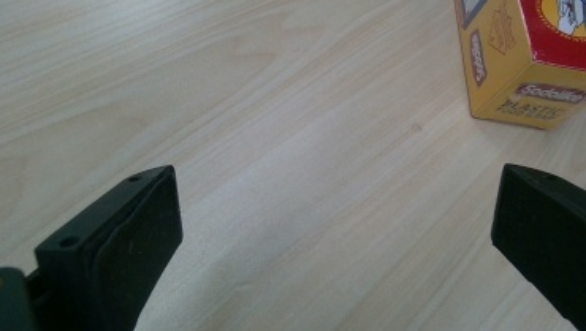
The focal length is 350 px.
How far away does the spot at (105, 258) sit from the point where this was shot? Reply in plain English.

The spot at (105, 258) sits about 2.5 inches away.

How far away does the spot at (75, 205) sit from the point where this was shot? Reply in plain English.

The spot at (75, 205) sits about 6.1 inches away.

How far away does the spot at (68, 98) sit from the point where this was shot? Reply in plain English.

The spot at (68, 98) sits about 6.9 inches away.

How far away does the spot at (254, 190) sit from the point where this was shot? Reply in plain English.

The spot at (254, 190) sits about 6.7 inches away.

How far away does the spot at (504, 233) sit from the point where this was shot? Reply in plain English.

The spot at (504, 233) sits about 3.5 inches away.

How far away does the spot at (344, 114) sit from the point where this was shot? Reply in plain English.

The spot at (344, 114) sits about 7.6 inches away.

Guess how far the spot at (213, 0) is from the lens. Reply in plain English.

The depth is 8.4 inches.

